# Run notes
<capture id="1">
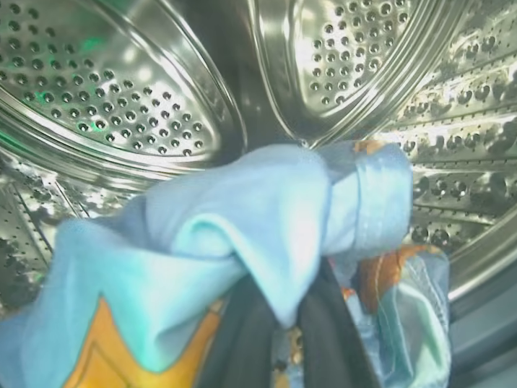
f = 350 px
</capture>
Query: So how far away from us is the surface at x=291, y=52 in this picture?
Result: approximately 0.348 m
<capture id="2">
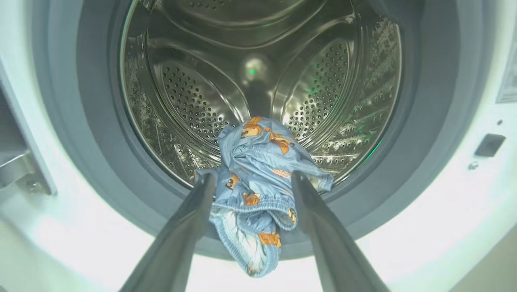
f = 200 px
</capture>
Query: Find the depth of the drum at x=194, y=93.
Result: approximately 0.488 m
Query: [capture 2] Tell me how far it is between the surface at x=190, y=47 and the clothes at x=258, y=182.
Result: approximately 0.375 m
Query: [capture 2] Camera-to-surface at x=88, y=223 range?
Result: approximately 0.192 m
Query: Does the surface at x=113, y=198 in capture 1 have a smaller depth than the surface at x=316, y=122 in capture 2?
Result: yes
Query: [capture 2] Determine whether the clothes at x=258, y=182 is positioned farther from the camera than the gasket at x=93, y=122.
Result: yes
